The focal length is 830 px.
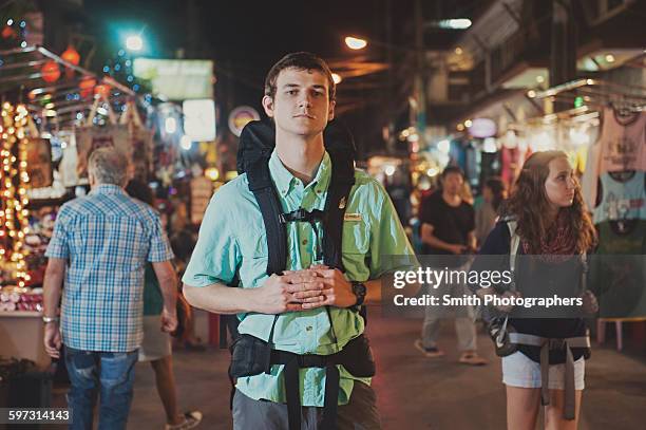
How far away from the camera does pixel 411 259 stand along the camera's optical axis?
317 cm

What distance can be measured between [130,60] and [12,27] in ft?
19.1

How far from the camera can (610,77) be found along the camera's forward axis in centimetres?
1565

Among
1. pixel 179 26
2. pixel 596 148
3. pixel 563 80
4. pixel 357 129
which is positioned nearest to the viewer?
pixel 596 148

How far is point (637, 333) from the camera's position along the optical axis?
1027cm

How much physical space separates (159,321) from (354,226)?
4.19 m

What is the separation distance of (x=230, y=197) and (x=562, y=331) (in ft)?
7.08

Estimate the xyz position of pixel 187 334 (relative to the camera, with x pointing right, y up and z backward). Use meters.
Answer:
(-1.66, -1.46, -10.09)

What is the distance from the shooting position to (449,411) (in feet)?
23.5

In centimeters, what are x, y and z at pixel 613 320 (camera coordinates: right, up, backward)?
(331, -120, -941)

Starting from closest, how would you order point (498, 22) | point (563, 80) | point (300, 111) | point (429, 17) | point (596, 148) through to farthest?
1. point (300, 111)
2. point (596, 148)
3. point (563, 80)
4. point (498, 22)
5. point (429, 17)

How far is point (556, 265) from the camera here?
439 cm

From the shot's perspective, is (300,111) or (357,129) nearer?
(300,111)

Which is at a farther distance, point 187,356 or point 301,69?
point 187,356

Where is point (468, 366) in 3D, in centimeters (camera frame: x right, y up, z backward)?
(159, -165, -905)

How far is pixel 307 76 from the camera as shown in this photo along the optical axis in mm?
2967

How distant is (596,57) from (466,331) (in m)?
8.02

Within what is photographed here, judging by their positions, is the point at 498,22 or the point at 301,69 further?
the point at 498,22

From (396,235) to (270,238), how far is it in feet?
1.67

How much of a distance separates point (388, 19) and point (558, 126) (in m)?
31.3

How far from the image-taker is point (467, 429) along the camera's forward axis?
663 cm

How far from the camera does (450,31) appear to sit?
3878 cm

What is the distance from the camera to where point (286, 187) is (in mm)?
3049
